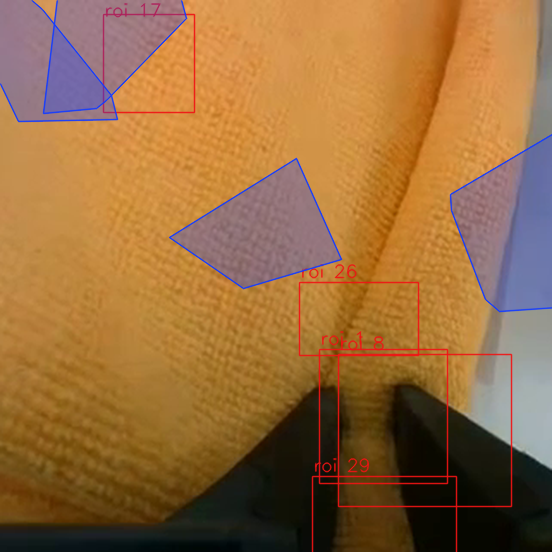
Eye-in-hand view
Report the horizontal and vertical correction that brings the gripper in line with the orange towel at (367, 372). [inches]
0.1 right, 0.3 up

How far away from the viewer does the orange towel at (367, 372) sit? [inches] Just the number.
4.2

